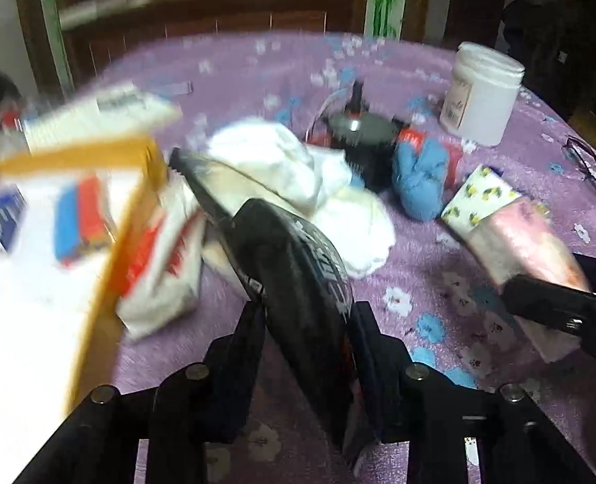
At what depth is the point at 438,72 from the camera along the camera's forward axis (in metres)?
0.488

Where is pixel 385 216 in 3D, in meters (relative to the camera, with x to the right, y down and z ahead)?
(0.062, -0.017, 0.222)

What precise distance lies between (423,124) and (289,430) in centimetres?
34.9

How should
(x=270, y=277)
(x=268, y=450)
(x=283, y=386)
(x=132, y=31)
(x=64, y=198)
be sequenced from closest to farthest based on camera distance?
1. (x=270, y=277)
2. (x=268, y=450)
3. (x=283, y=386)
4. (x=64, y=198)
5. (x=132, y=31)

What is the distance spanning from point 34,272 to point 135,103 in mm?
279

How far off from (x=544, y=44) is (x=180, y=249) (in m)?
3.508

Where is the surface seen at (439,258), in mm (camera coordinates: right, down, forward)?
(101, 12, 216)

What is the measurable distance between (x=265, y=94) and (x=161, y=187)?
0.708 feet

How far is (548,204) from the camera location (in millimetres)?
259

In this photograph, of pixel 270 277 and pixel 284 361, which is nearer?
pixel 270 277

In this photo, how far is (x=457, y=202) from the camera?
21.9cm

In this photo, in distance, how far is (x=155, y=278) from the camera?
0.151 metres

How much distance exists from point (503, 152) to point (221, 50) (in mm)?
503

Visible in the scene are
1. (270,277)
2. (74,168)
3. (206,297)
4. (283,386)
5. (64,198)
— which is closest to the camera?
(270,277)

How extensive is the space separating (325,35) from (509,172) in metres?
0.493

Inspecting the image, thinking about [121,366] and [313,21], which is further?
[313,21]

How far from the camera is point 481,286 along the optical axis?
0.198 m

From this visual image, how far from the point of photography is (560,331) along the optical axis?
0.101 m

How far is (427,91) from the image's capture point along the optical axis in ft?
1.385

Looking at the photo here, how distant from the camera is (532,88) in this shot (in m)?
2.223

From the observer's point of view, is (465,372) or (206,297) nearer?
(465,372)

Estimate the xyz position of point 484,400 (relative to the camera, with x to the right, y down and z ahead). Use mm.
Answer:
(47, 41, 65)

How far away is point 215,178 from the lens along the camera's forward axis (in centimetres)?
11.4
